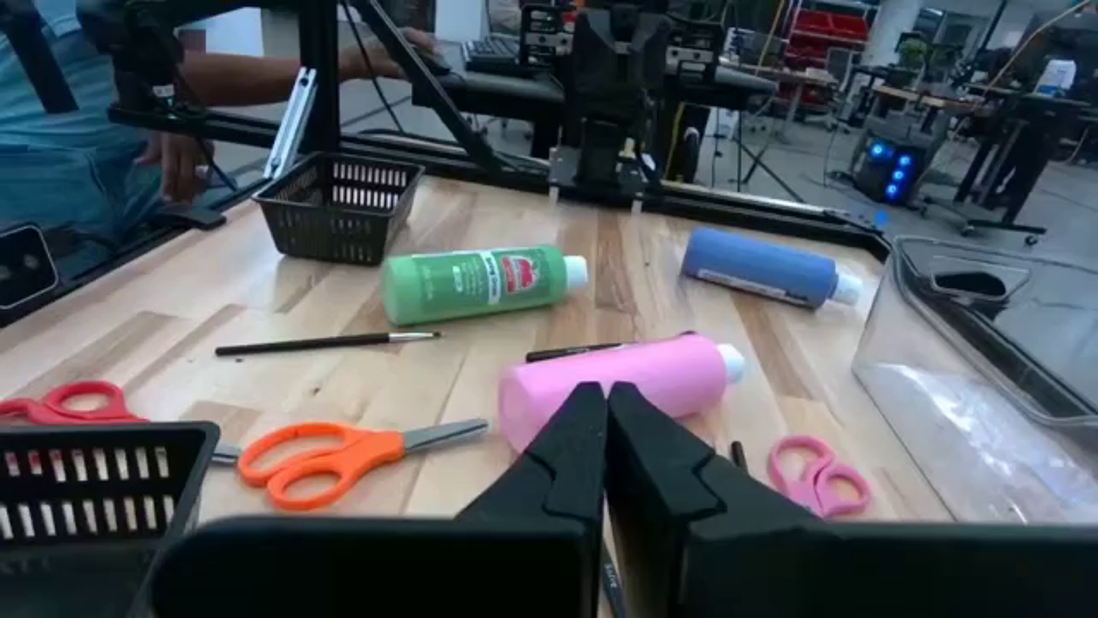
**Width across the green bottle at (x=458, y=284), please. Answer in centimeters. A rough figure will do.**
5cm.

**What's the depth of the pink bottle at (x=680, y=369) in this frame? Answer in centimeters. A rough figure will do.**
33cm.

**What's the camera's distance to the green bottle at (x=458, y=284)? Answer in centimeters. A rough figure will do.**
40cm.

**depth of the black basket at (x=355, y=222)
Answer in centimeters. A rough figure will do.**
45cm.

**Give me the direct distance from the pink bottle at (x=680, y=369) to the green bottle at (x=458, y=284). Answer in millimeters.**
165mm.

